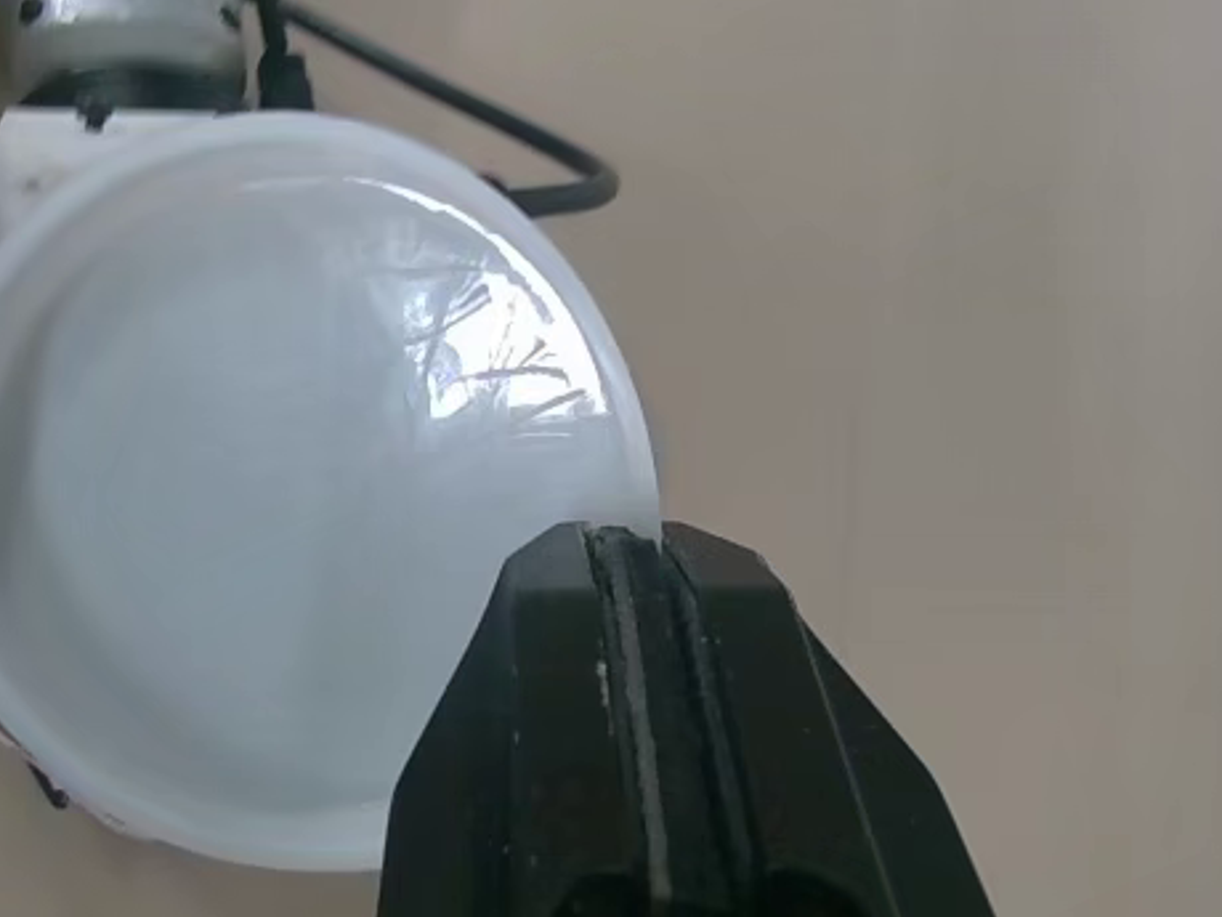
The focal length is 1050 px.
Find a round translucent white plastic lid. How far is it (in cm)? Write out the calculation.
Position in the image: (256, 400)
Endpoints: (24, 748), (490, 189)
Size in pixels = √((490 − 24)² + (748 − 189)²) = 728 px
Actual size ≈ 6.8 cm
Distance from the camera = focal length × actual size / size in pixels = 1050 × 6.8 / 728 = 9.8 cm
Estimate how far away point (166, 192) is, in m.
0.099
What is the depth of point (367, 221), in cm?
10.5
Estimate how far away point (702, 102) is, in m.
0.335
